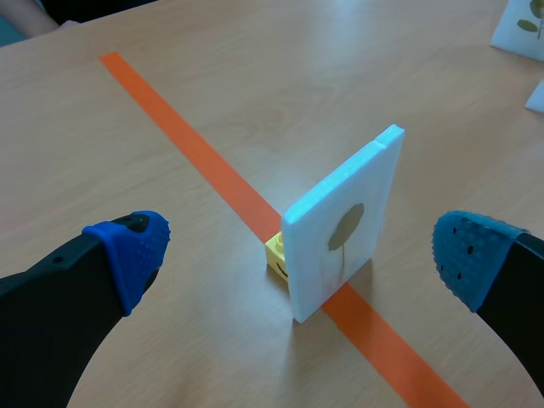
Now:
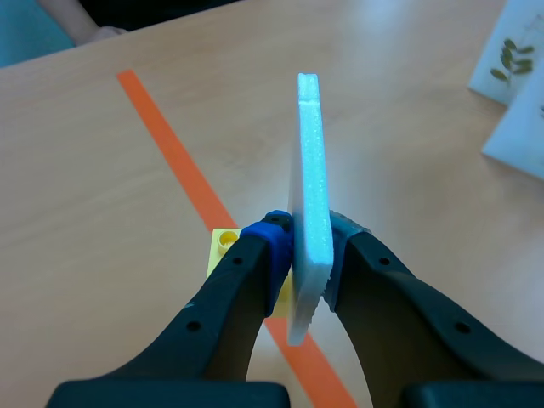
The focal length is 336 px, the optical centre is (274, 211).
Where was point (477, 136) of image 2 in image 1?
[515, 91]
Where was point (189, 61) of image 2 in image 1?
[181, 40]
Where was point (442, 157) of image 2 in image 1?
[485, 115]
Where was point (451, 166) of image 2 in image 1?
[498, 123]
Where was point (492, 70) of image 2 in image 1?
[520, 22]
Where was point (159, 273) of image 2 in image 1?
[184, 270]
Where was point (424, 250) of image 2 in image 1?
[495, 214]
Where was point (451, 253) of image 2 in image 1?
[527, 214]
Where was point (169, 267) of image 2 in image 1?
[196, 262]
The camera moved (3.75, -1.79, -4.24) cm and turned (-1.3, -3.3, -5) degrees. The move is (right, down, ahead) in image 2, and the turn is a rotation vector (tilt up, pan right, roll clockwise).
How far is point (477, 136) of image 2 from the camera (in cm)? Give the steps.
In image 1: (515, 91)
Lens distortion: small
With the camera's turn undone = (515, 91) rotated by (1.3, 3.3, 5) degrees = (558, 100)
Shift in x = 558 − 477 = 81 px
Pixels from centre = 558 − 274 = 284 px
Depth = (focal length × move right − pixels from centre × move ahead) / shift = (336 × 3.75 − 284 × (-4.24)) / 81 = (1260 − (-1204.16)) / 81 = 2464.16 / 81 = 30.4 cm
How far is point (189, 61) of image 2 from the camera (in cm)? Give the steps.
In image 1: (181, 40)
Lens distortion: small
With the camera's turn undone = (181, 40) rotated by (1.3, 3.3, 5) degrees = (216, 26)
Shift in y = 26 − 61 = -35 px
Pixels from centre = 26 − 211 = -185 px
Depth = (focal length × move down − pixels from centre × move ahead) / shift = (336 × (-1.79) − (-185) × (-4.24)) / (-35) = (-601.44 − 784.4) / (-35) = -1385.84 / (-35) = 39.6 cm
